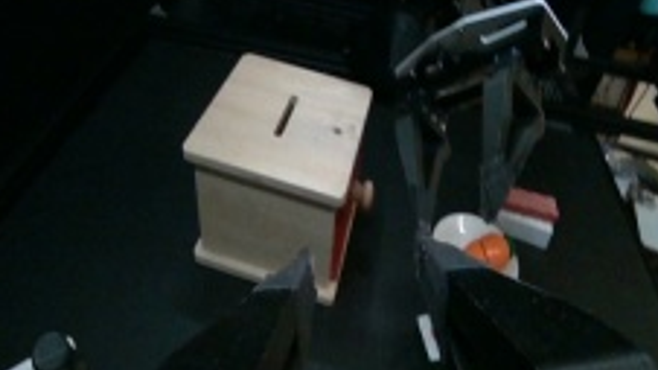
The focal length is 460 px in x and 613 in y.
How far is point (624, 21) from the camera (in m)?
0.826
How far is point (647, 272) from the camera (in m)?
0.550
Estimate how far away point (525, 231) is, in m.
0.540
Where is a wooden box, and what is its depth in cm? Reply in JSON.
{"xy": [275, 155], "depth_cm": 40.5}
